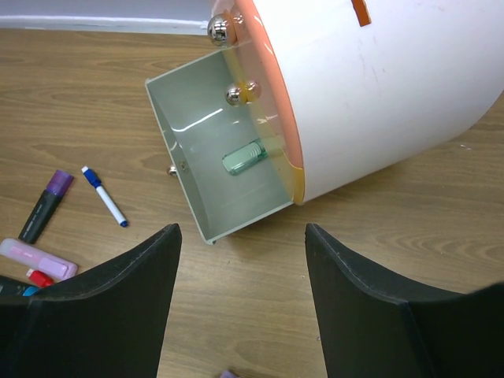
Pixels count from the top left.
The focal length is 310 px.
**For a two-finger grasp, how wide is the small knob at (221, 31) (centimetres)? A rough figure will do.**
2 cm

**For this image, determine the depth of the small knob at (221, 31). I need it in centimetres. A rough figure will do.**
22 cm

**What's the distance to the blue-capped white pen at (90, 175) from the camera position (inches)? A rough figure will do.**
17 in

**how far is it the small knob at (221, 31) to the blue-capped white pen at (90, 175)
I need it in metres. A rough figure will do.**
0.31 m

